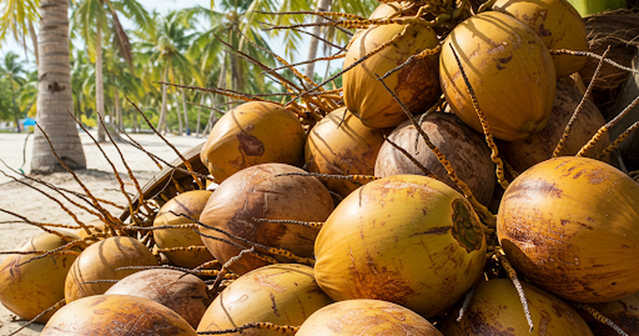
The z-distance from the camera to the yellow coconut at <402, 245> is 66.5 centimetres.
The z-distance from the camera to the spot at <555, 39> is 87.3 centimetres.
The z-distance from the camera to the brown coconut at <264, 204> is 86.6 centimetres.
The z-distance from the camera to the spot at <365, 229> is 68.4 centimetres.
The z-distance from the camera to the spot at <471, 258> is 68.6 centimetres.
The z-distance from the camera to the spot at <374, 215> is 68.8 centimetres.
